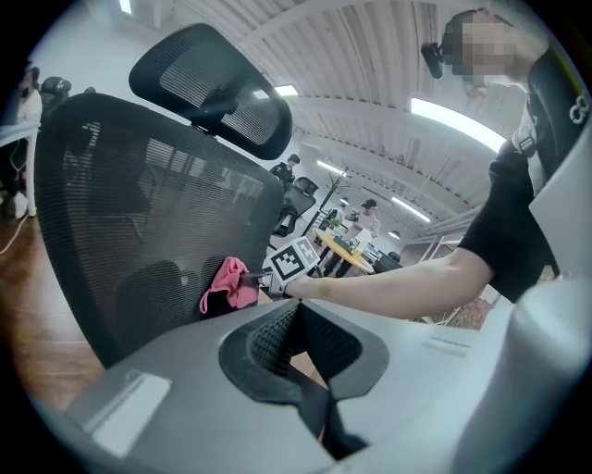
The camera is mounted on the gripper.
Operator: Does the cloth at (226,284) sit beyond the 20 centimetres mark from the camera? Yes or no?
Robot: yes
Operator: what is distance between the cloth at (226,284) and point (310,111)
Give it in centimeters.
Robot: I get 340.2 centimetres.
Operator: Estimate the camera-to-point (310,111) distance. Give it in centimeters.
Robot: It's roughly 235.1 centimetres from the lens.
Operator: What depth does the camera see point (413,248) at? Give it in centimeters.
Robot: Roughly 410.6 centimetres.
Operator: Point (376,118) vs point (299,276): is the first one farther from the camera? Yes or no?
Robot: yes
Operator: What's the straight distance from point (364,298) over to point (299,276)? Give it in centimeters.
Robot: About 12.9 centimetres, straight-line.
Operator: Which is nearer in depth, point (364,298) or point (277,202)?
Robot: Should be point (364,298).
